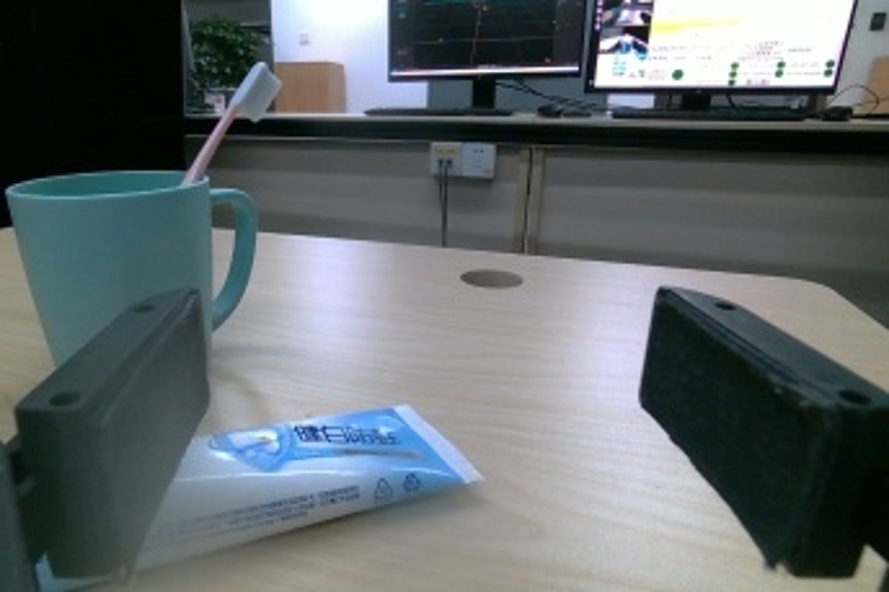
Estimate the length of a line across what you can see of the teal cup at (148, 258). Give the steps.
True span ≈ 11.3 cm
Edges: (26, 273), (254, 245)
Apparent span = √((254 − 26)² + (273 − 245)²) = 230 px
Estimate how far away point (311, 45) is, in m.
2.759
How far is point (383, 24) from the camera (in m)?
2.611
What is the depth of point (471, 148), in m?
1.441
